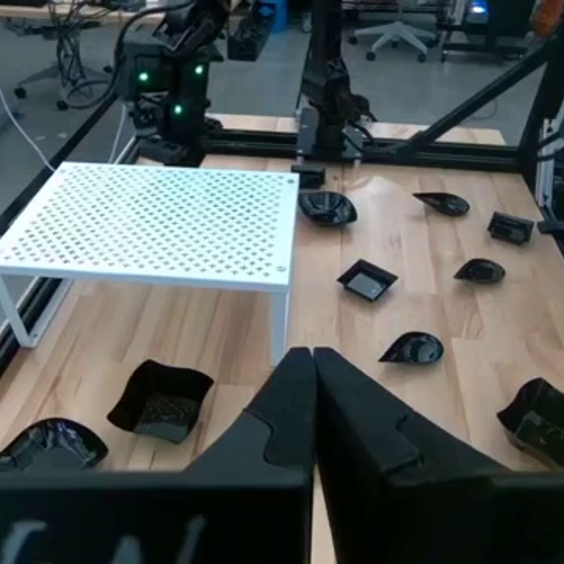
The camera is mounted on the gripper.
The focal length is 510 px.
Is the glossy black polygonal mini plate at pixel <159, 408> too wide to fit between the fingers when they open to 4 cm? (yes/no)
yes
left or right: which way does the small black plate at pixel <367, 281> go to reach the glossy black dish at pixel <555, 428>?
right
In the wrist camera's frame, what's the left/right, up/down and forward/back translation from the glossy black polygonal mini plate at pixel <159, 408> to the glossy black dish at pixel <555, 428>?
right by 40.2 cm, down by 1.5 cm and back by 2.5 cm
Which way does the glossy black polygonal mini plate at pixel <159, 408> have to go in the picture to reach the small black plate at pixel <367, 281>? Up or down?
up
